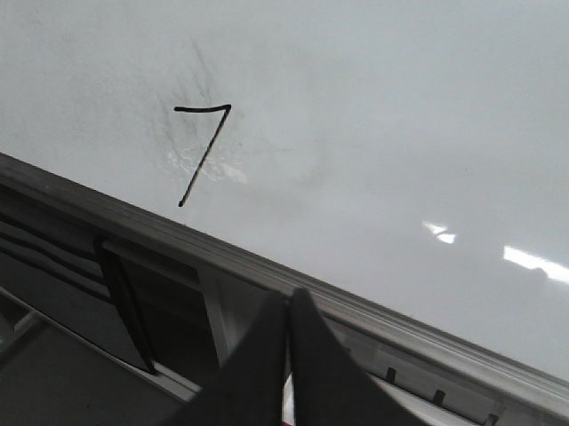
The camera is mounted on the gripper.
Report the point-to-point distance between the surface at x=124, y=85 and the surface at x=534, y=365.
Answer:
Around 332 mm
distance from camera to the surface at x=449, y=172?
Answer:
Around 246 mm
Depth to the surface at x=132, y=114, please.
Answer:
Around 340 mm
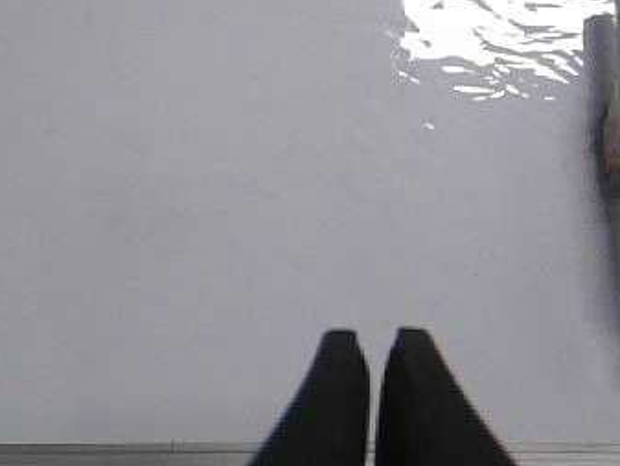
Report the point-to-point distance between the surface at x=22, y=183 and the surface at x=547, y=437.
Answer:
Around 191 mm
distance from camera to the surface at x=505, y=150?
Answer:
Around 315 mm
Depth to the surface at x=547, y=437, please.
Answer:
Around 292 mm
